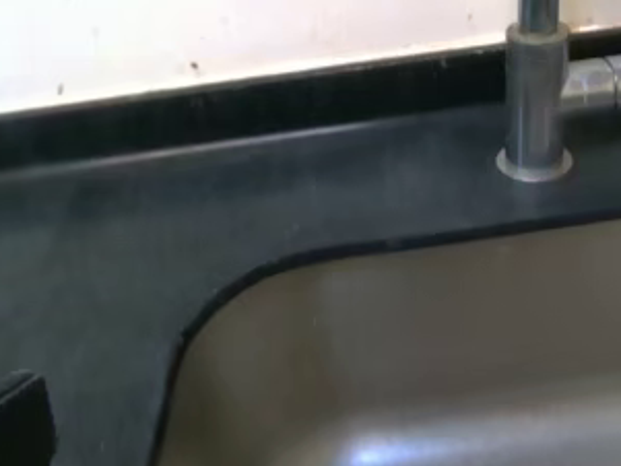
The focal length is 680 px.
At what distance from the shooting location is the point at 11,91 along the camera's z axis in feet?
1.521

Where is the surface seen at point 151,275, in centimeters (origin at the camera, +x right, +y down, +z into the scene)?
(-8.6, 2.2, 38.3)

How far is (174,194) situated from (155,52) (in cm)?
9.7

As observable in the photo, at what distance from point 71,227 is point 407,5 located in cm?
25.4

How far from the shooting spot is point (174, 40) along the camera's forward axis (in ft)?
1.456

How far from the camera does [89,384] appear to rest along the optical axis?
334 mm

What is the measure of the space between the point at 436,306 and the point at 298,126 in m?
0.159

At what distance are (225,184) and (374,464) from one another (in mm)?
195

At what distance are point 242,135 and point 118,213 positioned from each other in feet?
0.320

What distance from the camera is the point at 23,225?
44.0 cm

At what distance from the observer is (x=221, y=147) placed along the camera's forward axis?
468 mm

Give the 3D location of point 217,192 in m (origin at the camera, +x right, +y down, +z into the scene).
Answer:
(-0.057, -0.026, 0.430)

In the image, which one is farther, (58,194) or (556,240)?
(58,194)

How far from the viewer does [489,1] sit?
42.8cm

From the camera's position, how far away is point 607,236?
0.367 metres

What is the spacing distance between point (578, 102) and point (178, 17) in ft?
0.834

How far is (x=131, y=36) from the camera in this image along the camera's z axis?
1.449ft

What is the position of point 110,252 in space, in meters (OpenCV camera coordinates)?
(-0.114, 0.010, 0.405)

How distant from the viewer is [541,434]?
0.405m

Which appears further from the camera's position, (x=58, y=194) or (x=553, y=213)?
(x=58, y=194)
